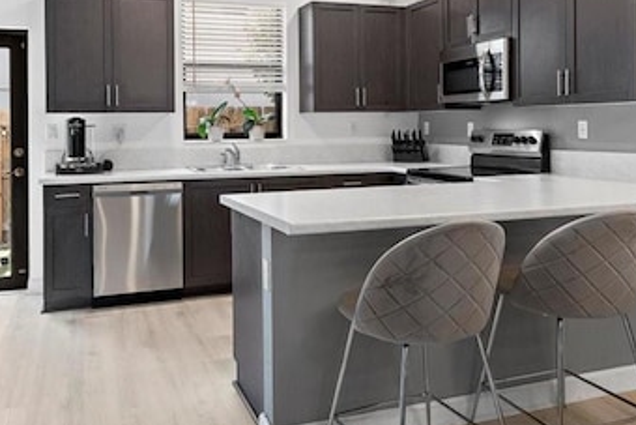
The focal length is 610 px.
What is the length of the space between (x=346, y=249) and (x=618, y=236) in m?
0.96

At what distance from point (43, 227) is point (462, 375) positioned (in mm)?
2979

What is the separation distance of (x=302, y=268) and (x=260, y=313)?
0.98 ft

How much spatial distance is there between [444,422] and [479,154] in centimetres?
253

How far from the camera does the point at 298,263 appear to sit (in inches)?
92.9

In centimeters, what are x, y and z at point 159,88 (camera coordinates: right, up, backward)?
(-125, 98, -466)

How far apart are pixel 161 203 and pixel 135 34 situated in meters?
1.34

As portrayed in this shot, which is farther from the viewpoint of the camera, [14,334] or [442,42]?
[442,42]

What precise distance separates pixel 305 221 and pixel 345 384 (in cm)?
81

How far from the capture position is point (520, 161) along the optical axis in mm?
4341

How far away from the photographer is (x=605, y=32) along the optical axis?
10.8 feet

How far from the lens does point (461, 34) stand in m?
4.56

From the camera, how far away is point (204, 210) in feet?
14.9

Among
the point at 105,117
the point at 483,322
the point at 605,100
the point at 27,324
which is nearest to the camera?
the point at 483,322

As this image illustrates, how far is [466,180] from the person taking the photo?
4208 millimetres

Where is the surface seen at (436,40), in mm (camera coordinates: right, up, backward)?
(963, 1407, -4878)

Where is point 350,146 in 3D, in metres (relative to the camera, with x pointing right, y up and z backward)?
(0.30, 0.62, -5.66)

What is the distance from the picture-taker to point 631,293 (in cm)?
229

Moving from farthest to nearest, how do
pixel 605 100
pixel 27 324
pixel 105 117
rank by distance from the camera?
pixel 105 117
pixel 27 324
pixel 605 100

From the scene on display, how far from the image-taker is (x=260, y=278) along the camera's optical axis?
248 cm

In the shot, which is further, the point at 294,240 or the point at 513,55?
the point at 513,55

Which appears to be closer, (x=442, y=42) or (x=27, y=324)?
(x=27, y=324)

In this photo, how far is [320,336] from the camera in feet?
7.98
